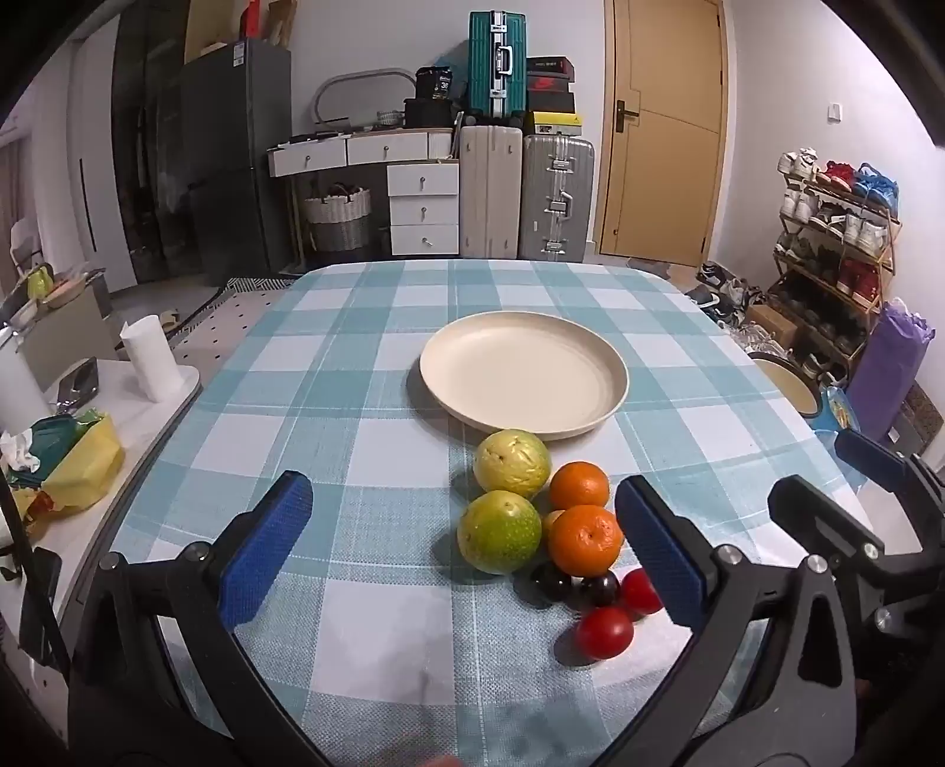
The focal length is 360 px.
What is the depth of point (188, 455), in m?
0.254
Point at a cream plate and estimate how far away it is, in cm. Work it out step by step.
Pixel: (539, 374)
Edge pixels: (420, 358), (628, 389)
Size in pixels = √((628 − 420)² + (389 − 358)²) = 210 px
True size ≈ 19.7 cm
Distance from the camera = focal length × true size ÷ size in pixels = 360 × 19.7 ÷ 210 = 33.8 cm
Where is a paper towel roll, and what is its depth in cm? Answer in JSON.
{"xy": [159, 379], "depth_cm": 41.7}
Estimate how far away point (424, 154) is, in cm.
150.3
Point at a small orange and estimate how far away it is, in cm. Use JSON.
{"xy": [585, 539], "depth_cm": 16.7}
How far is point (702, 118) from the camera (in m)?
1.571
